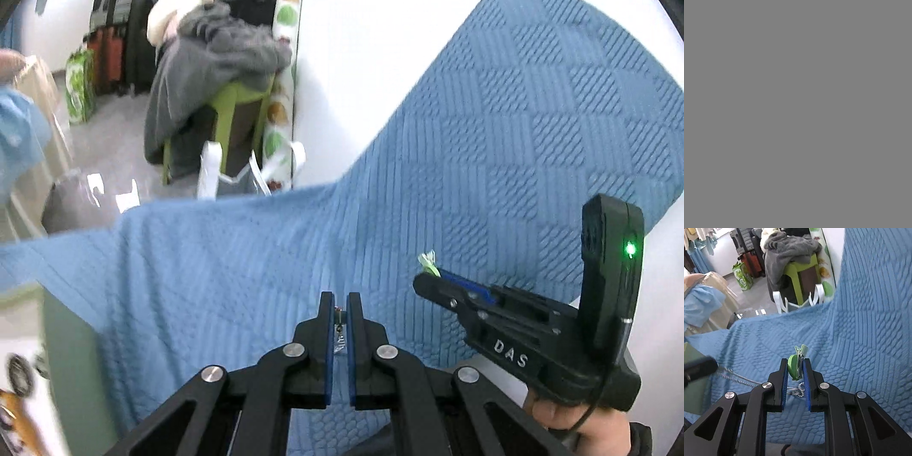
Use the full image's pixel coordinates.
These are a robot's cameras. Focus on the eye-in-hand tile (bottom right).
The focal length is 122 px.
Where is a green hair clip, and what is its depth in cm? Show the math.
Location: (797, 367)
Edge pixels: (793, 380), (799, 347)
Span in the image = sqrt((799 - 793)**2 + (380 - 347)**2) = 34 px
True span ~ 3.4 cm
Depth = focal length * true span / span in the image = 122 * 3.4 / 34 = 12.2 cm
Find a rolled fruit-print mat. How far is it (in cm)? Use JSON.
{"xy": [824, 264], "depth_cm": 67.6}
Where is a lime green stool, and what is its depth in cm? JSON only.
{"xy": [796, 285], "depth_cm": 67.4}
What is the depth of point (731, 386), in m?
0.256
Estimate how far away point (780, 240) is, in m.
0.582
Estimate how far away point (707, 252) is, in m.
1.591
